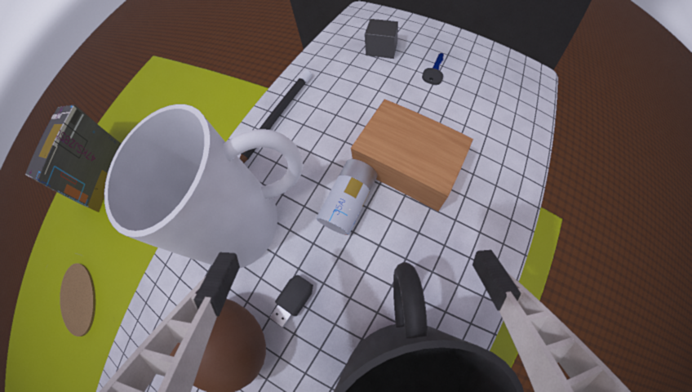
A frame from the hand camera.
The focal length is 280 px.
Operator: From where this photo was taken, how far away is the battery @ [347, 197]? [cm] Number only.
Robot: 19.2
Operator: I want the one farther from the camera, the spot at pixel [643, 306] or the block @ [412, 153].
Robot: spot at pixel [643, 306]
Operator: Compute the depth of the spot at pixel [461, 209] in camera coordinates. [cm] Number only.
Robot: 20.6
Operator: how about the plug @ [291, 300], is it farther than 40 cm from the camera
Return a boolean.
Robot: false
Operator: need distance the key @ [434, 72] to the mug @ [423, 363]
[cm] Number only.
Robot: 25.8
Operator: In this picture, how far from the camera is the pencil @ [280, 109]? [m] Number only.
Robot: 0.249
